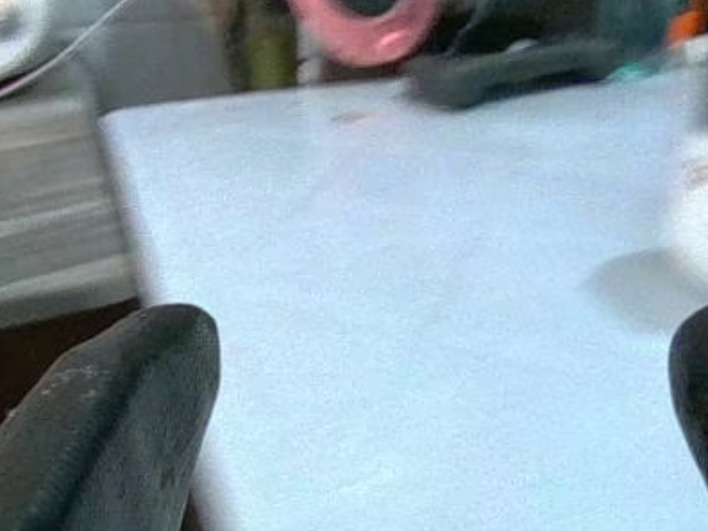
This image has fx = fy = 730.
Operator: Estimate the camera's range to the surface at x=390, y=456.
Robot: roughly 9.4 in
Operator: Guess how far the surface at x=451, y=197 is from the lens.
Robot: roughly 17.1 in
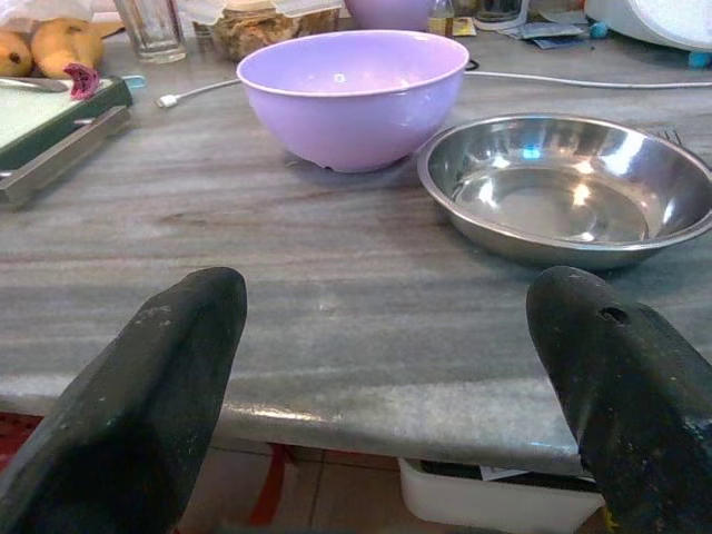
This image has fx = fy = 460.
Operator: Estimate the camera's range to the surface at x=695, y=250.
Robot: roughly 8.4 in
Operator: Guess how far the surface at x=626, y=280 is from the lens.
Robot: roughly 7.9 in
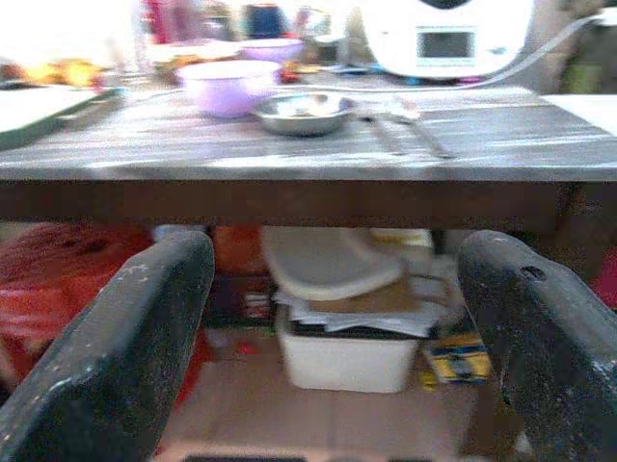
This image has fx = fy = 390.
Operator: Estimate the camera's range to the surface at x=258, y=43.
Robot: roughly 35.1 in
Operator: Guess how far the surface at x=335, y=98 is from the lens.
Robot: roughly 21.3 in
